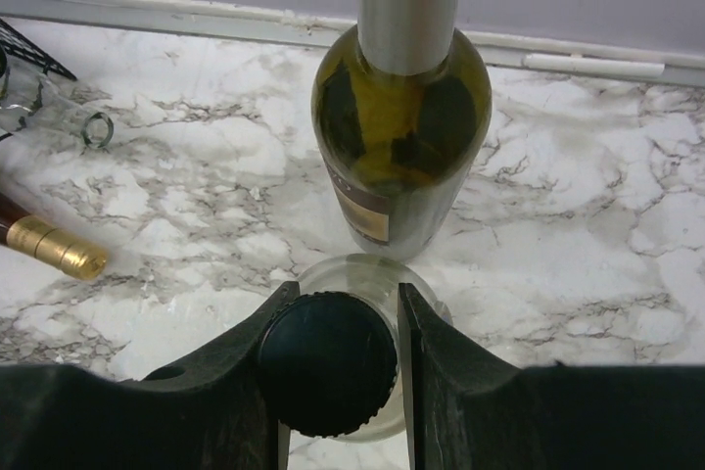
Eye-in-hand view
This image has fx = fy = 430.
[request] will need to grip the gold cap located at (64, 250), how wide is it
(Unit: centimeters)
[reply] roughly 2.7 cm
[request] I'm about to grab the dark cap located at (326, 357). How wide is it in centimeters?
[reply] Just about 2.8 cm.
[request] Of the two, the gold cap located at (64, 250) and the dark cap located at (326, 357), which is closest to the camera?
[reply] Going with the dark cap.
